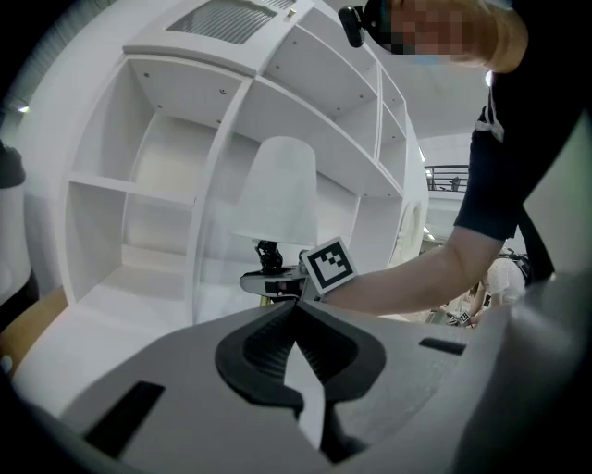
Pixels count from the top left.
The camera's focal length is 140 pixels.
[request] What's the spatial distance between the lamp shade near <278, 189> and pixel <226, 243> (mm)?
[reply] 339 millimetres
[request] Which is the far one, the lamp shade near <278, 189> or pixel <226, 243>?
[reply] pixel <226, 243>
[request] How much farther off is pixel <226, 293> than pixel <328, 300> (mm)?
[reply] 181 millimetres
